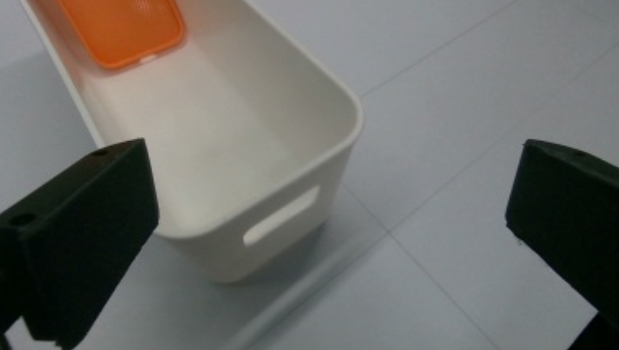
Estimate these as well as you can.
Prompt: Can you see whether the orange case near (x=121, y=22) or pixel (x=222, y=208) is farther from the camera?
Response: orange case near (x=121, y=22)

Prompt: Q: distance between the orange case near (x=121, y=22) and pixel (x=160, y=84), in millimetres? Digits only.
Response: 55

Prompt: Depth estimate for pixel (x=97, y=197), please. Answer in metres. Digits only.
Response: 0.068

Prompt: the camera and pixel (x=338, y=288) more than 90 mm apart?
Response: Yes.

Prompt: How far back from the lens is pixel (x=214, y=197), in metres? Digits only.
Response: 0.226

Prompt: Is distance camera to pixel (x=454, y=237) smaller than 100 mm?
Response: No.

